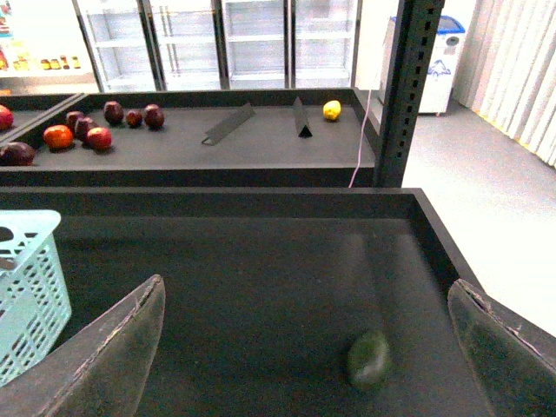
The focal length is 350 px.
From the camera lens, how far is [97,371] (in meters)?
0.068

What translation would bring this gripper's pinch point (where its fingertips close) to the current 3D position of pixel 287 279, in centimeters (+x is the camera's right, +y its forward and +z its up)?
(1.0, 55.3, -10.3)

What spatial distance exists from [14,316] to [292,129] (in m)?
0.999

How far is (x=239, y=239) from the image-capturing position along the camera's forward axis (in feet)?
2.476

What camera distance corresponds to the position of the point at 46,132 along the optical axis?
111.9cm

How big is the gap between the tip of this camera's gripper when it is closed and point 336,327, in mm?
490

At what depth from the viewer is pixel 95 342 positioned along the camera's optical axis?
7.1 centimetres

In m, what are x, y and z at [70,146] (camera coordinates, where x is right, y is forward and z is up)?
(-0.699, 1.156, 0.224)

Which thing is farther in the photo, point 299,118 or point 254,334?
point 299,118

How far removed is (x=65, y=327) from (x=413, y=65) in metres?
0.744

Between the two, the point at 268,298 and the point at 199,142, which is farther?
the point at 199,142

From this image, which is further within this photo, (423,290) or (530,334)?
(423,290)

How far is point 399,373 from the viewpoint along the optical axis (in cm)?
48.0

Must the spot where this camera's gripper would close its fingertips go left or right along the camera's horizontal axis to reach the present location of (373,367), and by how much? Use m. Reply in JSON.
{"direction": "right", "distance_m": 0.120}

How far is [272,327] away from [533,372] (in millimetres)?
514

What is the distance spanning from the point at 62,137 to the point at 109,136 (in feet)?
0.501

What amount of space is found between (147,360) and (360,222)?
74.8cm

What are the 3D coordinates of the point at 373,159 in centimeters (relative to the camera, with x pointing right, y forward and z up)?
(28.4, 102.7, 15.9)

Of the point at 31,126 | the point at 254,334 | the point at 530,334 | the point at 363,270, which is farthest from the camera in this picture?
the point at 31,126

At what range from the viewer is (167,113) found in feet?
4.673

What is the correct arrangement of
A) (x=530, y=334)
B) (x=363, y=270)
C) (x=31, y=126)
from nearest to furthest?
(x=530, y=334) < (x=363, y=270) < (x=31, y=126)

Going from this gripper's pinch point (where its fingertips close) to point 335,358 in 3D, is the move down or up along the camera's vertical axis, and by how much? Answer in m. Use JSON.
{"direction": "down", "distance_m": 0.191}

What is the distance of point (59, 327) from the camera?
0.522 metres

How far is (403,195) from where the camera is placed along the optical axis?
77.3 cm

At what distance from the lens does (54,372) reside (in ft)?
0.209

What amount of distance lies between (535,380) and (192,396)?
18.96 inches

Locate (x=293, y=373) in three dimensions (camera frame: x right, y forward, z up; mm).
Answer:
(21, 487, -228)
